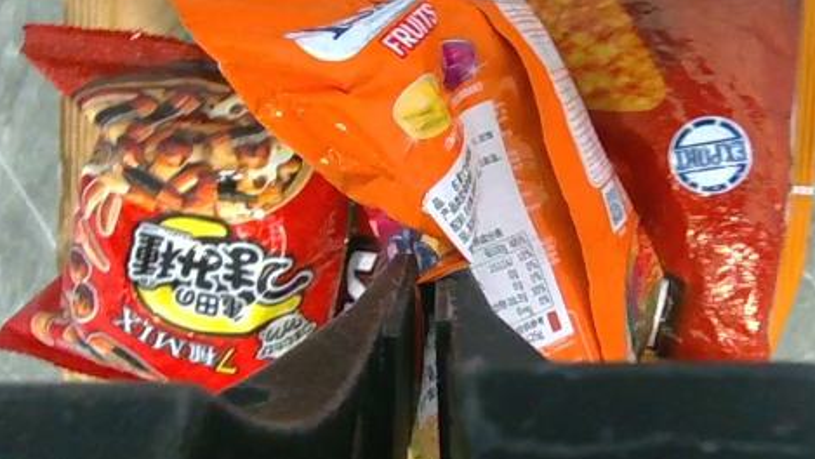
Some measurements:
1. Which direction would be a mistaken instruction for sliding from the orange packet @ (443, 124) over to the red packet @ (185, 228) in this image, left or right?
right
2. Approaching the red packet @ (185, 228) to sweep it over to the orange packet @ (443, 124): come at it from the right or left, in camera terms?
left
